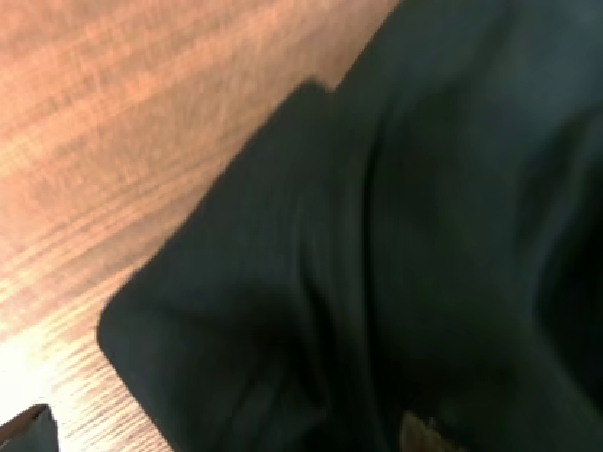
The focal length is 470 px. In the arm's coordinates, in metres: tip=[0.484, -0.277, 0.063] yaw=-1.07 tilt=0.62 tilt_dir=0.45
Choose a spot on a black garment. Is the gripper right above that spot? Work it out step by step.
Black garment: pixel (426, 261)
Going straight down, the gripper lands at: (222, 391)
Gap right in the picture ≈ 0.076 m
Gap up in the picture ≈ 0.046 m
Picture right, in the arm's axes = (cos(yaw), sin(yaw)) = (cos(-1.07), sin(-1.07)) = (0.480, -0.877)
Picture up, in the arm's axes = (-sin(yaw), cos(yaw)) = (0.877, 0.480)
Move = gap right × picture right + gap up × picture up = 0.076 × (0.480, -0.877) + 0.046 × (0.877, 0.480) = (0.077, -0.045) m
New position = tip + move = (0.484, -0.277) + (0.077, -0.045) = (0.561, -0.322) m
Distance to move = √(0.077² + (-0.045)²) = 0.089 m
Lined up (within 0.02 m)? 0.089 ≥ 0.02, so no
